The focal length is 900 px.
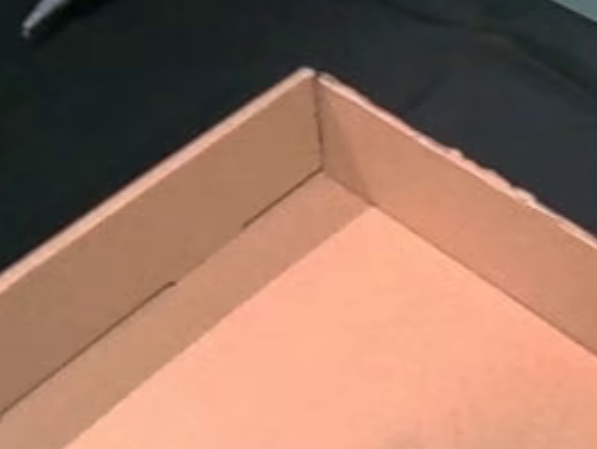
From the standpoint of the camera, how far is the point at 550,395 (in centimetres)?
24.3

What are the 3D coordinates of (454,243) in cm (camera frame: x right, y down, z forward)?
(4.7, 0.6, 27.2)

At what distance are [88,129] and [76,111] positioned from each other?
0.037 ft

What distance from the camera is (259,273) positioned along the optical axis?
27.9 centimetres

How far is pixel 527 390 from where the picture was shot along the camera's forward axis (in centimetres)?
24.4

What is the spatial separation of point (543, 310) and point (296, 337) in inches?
2.85

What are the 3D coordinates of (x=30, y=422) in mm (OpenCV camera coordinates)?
(-73, 55, 248)

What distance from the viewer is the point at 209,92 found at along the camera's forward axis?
13.35 inches

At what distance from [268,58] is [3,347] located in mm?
159

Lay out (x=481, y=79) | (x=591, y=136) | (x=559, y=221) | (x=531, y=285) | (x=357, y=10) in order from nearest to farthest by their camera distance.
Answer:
1. (x=559, y=221)
2. (x=531, y=285)
3. (x=591, y=136)
4. (x=481, y=79)
5. (x=357, y=10)

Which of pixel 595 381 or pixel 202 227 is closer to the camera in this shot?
pixel 595 381

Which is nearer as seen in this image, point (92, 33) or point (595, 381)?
point (595, 381)

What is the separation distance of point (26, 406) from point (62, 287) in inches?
1.42

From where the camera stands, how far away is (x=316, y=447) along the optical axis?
0.237 meters

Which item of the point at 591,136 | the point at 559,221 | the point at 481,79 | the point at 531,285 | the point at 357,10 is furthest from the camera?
the point at 357,10

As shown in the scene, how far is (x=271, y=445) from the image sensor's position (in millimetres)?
238

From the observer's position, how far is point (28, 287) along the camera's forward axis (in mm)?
238

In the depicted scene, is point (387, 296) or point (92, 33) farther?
point (92, 33)

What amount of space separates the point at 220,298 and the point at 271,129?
5.3 centimetres

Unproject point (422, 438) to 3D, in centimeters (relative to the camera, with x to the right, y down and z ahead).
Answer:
(3.3, 5.8, 23.7)

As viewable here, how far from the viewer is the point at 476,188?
0.251 m

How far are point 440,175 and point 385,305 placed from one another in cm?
4.2

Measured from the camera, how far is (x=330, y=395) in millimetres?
248
